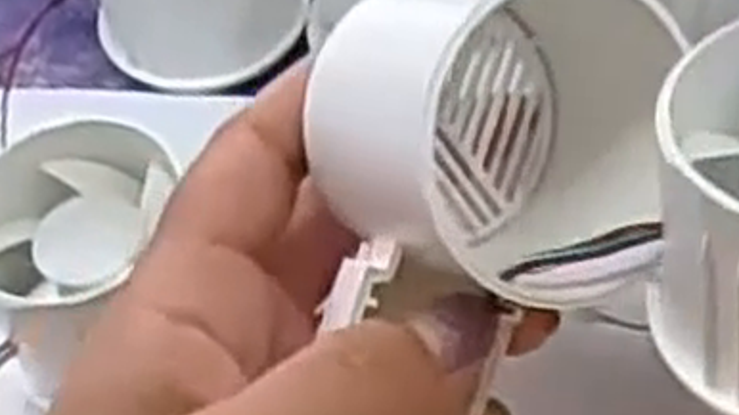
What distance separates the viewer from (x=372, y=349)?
0.259 m

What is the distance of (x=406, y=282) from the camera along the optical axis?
0.905ft

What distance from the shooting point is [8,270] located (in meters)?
0.350

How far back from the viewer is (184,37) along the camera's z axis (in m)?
0.413

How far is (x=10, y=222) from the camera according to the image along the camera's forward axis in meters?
0.351

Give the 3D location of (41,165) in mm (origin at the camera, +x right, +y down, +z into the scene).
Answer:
(-75, -10, 356)

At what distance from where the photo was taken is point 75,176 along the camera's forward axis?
0.358 meters

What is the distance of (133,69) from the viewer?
42.5cm

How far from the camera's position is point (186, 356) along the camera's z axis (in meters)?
0.266

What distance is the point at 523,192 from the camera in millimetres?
307
